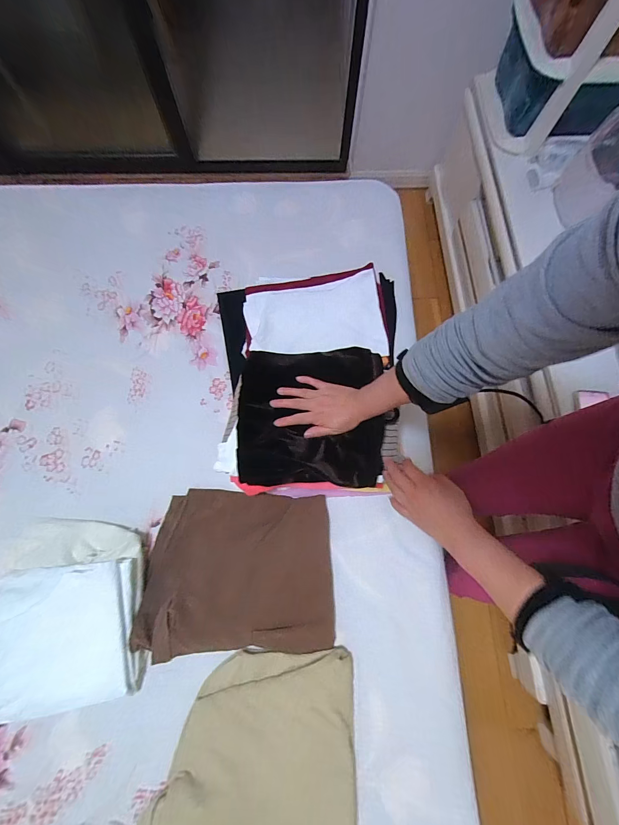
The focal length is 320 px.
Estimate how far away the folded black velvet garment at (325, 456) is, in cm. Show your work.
Opposite edges: (236, 421), (386, 421)
Actual size ≈ 26.8 cm
Size in pixels = 386 − 236 = 150 px
Distance from the camera = focal length × actual size ÷ size in pixels = 320 × 26.8 ÷ 150 = 57.2 cm
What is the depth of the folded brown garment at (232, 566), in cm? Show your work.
Opposite edges: (134, 618), (335, 617)
Actual size ≈ 39.3 cm
Size in pixels = √((335 − 134)² + (618 − 617)²) = 201 px
Distance from the camera = focal length × actual size ÷ size in pixels = 320 × 39.3 ÷ 201 = 62.6 cm
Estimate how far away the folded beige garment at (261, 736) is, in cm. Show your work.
Opposite edges: (138, 820), (357, 820)
Actual size ≈ 37.5 cm
Size in pixels = 357 − 138 = 219 px
Distance from the camera = focal length × actual size ÷ size in pixels = 320 × 37.5 ÷ 219 = 54.8 cm
